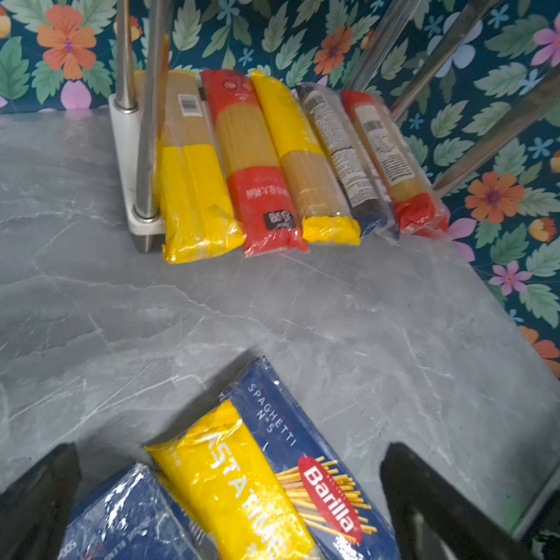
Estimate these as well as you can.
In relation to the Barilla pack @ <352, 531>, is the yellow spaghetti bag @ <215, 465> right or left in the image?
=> Left
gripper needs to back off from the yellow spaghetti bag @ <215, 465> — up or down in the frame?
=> Up
